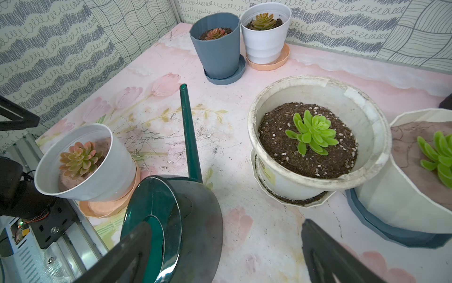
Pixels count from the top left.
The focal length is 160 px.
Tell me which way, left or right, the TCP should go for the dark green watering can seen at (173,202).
Left

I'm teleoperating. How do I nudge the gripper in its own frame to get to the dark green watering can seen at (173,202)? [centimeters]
Left: 5.7 centimeters; down: 4.9 centimeters; forward: 6.3 centimeters

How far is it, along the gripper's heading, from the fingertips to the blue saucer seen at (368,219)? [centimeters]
About 11.6 centimeters

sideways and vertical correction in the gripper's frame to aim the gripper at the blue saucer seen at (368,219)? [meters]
Right: 0.236 meters; down: 0.140 meters

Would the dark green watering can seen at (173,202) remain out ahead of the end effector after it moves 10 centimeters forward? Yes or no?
No

